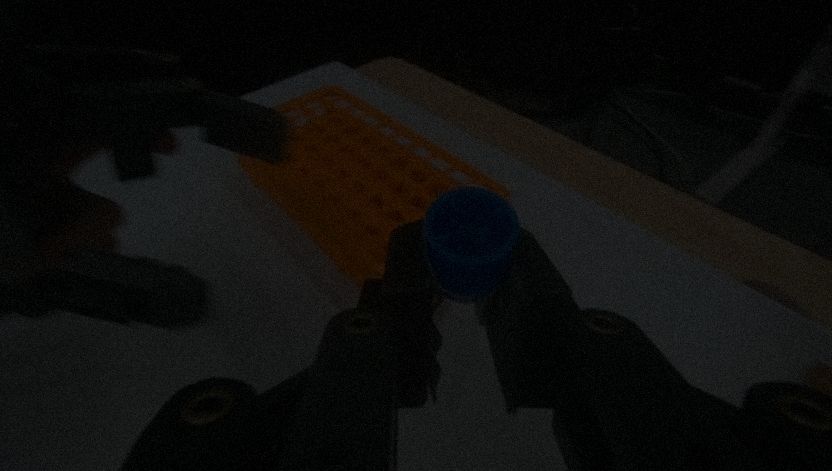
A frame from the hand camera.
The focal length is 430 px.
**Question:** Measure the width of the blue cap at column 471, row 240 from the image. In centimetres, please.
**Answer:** 2

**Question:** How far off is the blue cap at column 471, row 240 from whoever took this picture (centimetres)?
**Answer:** 9

